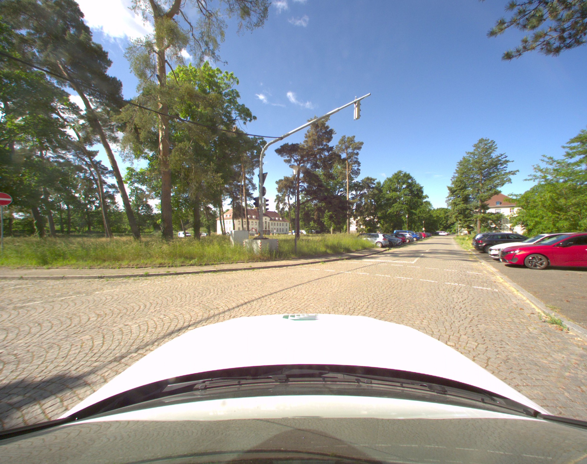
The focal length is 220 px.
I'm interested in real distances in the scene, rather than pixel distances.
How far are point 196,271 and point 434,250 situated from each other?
1772cm

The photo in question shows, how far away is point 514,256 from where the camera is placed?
9.27 m

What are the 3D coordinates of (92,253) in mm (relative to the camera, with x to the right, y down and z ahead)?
(-9155, 988, 9790)

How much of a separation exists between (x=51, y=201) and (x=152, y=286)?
1792 centimetres

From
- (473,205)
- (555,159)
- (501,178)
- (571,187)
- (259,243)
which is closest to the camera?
(259,243)

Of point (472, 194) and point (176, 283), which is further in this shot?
point (472, 194)

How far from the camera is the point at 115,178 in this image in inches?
659

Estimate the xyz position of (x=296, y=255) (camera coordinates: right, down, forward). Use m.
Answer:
(-0.07, 1.45, 12.74)

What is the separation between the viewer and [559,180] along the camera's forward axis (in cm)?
1790

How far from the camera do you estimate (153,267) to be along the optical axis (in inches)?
377

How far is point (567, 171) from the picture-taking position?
16.7 metres

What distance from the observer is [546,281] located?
6671 mm

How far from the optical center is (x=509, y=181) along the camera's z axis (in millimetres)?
59781

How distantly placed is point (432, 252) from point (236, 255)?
47.0ft

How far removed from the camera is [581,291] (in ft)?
18.2

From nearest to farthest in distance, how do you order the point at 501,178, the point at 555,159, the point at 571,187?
the point at 571,187 → the point at 555,159 → the point at 501,178

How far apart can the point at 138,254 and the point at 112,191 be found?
41428mm

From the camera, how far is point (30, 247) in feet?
32.5

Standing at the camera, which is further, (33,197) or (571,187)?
(571,187)

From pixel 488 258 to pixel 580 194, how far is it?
9.04 meters

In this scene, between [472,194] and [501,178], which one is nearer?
[501,178]

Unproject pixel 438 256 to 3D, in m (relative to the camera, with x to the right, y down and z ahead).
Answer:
(8.92, 1.58, 13.87)

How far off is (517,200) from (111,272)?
96.3 feet
